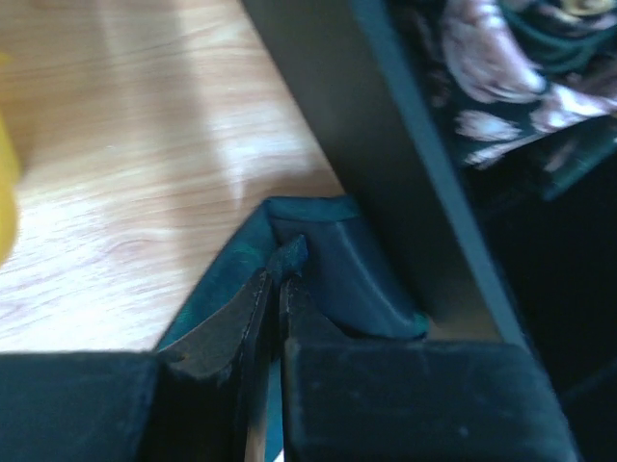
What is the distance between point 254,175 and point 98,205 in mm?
54

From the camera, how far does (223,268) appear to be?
0.145 m

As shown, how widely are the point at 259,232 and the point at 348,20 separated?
0.080 m

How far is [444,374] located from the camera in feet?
0.107

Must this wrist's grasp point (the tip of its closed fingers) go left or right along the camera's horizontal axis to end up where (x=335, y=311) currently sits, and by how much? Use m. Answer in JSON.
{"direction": "right", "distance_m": 0.021}

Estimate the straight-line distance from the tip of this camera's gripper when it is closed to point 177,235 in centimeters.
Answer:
3.9

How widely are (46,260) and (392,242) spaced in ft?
0.387

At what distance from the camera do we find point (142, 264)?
0.483 feet

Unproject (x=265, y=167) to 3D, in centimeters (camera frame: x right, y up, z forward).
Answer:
(-1.6, 2.3, 15.1)

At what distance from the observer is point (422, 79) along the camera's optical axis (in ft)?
0.295

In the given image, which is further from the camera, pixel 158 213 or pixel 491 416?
pixel 158 213

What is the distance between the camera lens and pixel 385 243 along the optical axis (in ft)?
0.487

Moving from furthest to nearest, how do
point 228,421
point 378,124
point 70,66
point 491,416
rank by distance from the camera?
point 70,66 > point 378,124 > point 228,421 > point 491,416

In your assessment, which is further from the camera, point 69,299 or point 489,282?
point 69,299

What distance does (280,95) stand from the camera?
0.477 ft

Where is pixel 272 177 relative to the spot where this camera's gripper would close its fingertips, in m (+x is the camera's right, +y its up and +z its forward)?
(-0.002, 0.037, 0.003)

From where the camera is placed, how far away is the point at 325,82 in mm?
107

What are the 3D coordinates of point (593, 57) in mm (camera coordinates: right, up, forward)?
(59, 36, 87)

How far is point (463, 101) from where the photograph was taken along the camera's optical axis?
3.40 inches

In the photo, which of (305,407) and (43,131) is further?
(43,131)

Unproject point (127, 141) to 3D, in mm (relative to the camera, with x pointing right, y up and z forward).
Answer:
(-60, 30, 135)

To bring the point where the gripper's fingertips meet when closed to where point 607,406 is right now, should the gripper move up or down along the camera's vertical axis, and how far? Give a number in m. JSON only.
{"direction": "down", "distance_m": 0.050}

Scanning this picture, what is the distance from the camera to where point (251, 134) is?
14.6cm

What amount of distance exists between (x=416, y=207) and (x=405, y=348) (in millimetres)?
71

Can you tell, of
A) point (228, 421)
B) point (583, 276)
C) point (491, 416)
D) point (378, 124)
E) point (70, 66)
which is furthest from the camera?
point (583, 276)

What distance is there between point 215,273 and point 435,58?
0.324 feet

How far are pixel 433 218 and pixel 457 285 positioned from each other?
2.4 centimetres
